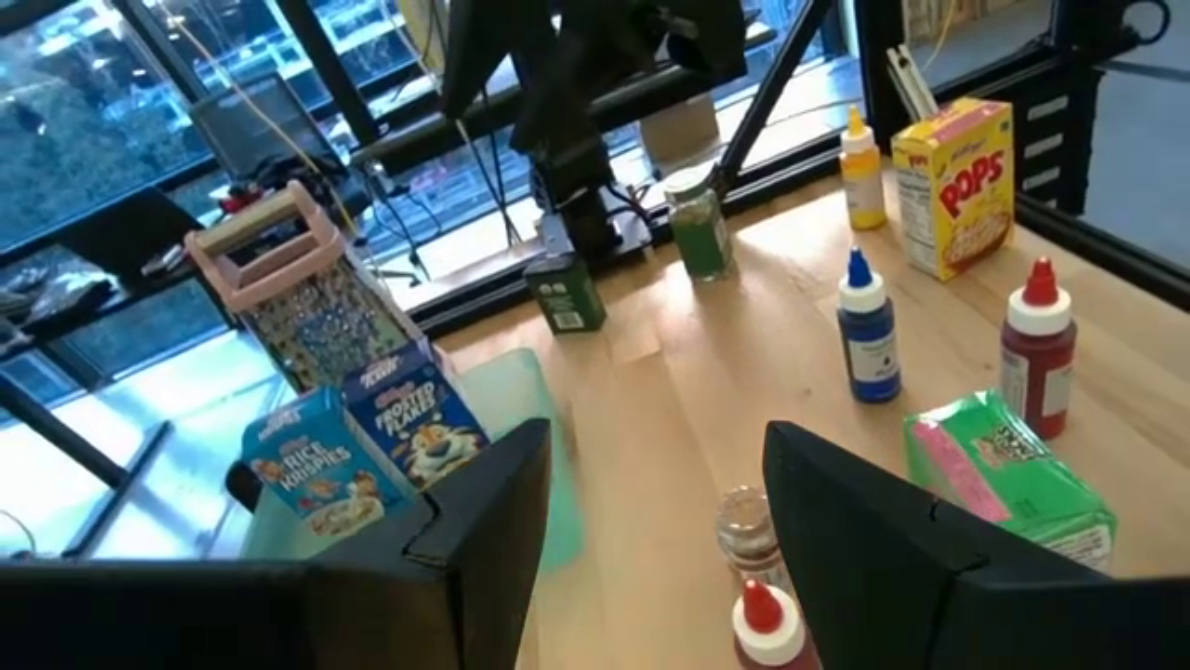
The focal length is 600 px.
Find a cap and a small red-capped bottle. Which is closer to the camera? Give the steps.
Cap: pixel (1038, 300), depth ~ 31.6 cm
Small red-capped bottle: pixel (766, 643), depth ~ 23.7 cm
Comparison: 23.7 < 31.6
Answer: small red-capped bottle
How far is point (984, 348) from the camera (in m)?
0.429
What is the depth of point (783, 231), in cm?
64.7
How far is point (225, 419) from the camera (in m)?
2.712
